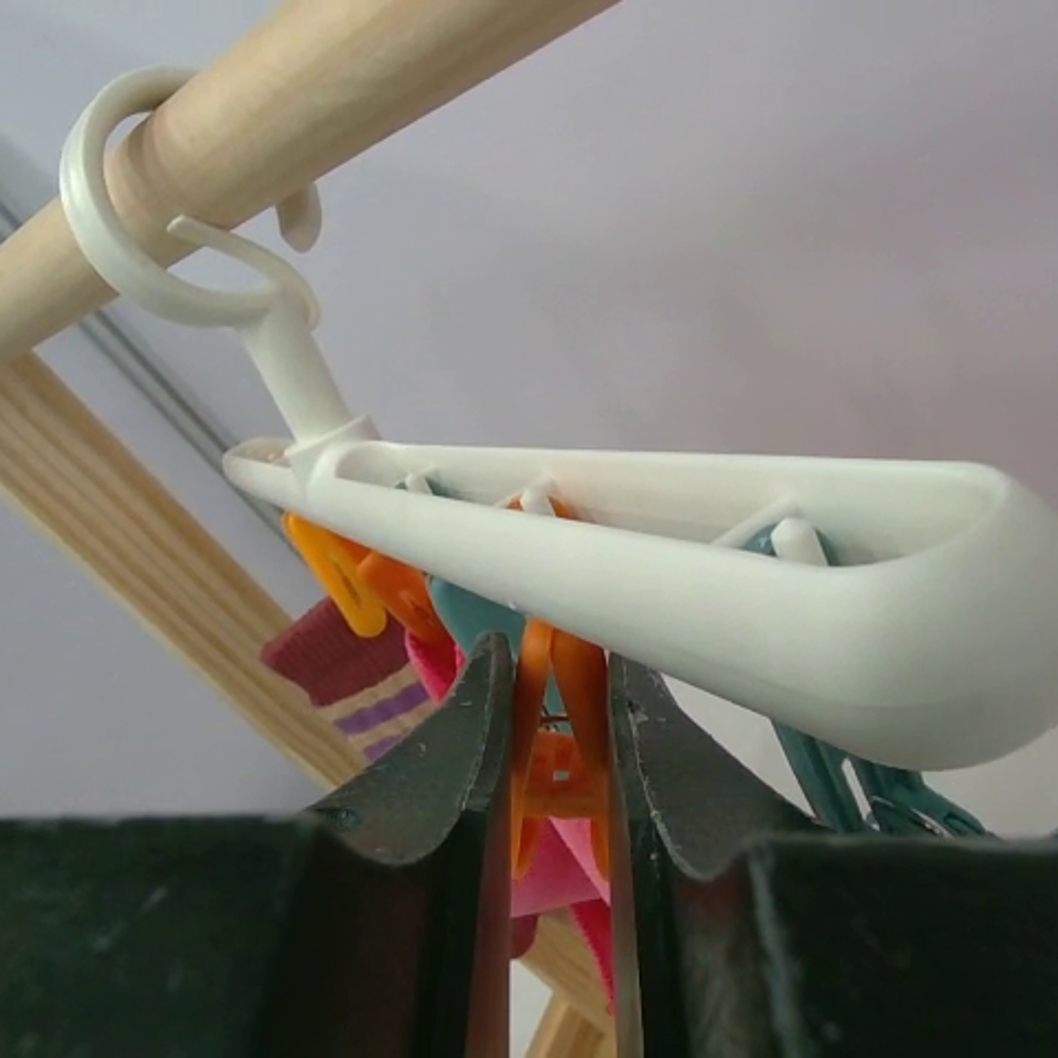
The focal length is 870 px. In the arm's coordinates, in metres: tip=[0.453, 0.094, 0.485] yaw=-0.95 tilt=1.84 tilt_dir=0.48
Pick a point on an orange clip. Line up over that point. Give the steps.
Orange clip: pixel (583, 688)
Going straight down, the gripper lands at: (569, 653)
Offset right in the picture ≈ 0.007 m
Offset up in the picture ≈ -0.020 m
Picture right, in the arm's axes = (cos(yaw), sin(yaw)) = (cos(-0.95), sin(-0.95)) = (0.582, -0.813)
Picture up, in the arm's axes = (-sin(yaw), cos(yaw)) = (0.813, 0.582)
Move = offset right × picture right + offset up × picture up = 0.007 × (0.582, -0.813) + (-0.020) × (0.813, 0.582) = (-0.012, -0.017) m
New position = tip + move = (0.453, 0.094) + (-0.012, -0.017) = (0.441, 0.077) m
Length of the move = √((-0.012)² + (-0.017)²) = 0.021 m
Lined up to begin with (within 0.02 m)? 0.021 ≥ 0.02, so no
